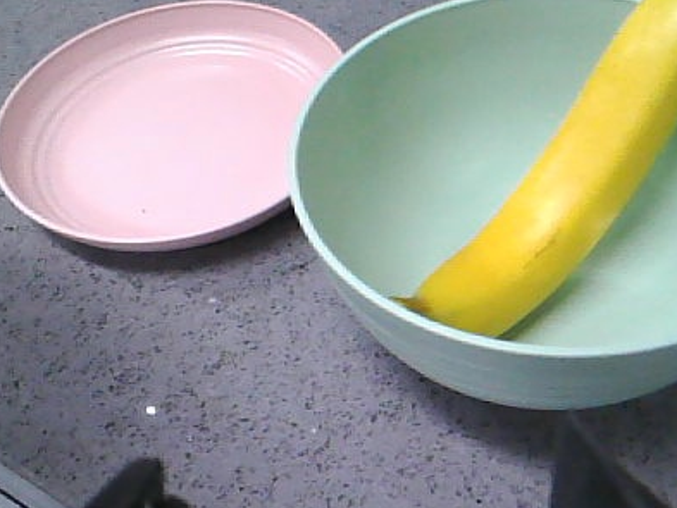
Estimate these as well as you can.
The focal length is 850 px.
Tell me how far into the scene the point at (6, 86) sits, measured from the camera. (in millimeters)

About 537 millimetres.

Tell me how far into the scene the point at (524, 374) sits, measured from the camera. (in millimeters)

About 269 millimetres.

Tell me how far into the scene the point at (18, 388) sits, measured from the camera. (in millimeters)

About 385 millimetres.

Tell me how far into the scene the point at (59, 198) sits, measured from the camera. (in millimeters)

About 452 millimetres.

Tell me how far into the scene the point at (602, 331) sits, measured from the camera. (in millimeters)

About 360 millimetres.

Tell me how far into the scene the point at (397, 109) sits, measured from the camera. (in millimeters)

About 389 millimetres.

